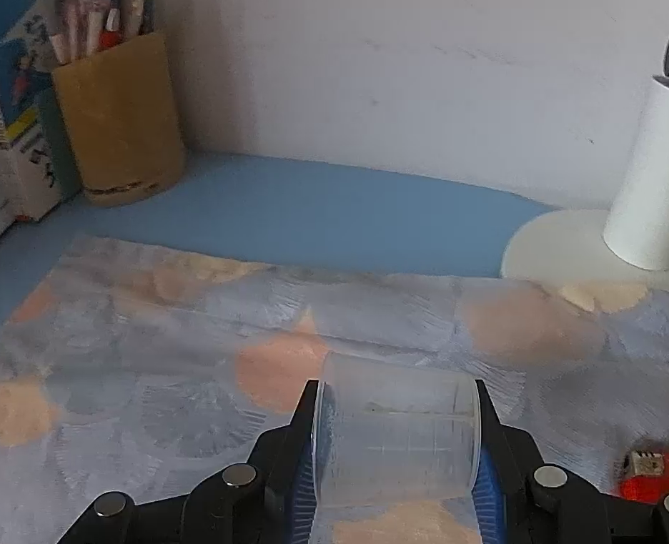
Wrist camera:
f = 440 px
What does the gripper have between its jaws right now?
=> A clear plastic cup-like container
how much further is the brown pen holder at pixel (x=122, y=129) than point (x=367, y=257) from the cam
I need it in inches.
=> About 1.7 inches
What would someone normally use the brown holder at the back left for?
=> It is normally used to keep pens and pencils upright and together.
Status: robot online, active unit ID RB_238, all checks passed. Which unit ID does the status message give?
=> RB_238
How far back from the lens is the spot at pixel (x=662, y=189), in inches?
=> About 7.1 inches
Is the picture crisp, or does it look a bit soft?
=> It looks a bit soft and grainy, with fairly dim lighting.
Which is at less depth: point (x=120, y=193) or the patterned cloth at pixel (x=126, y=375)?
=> The patterned cloth at pixel (x=126, y=375)
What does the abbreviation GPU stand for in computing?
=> Graphics processing unit
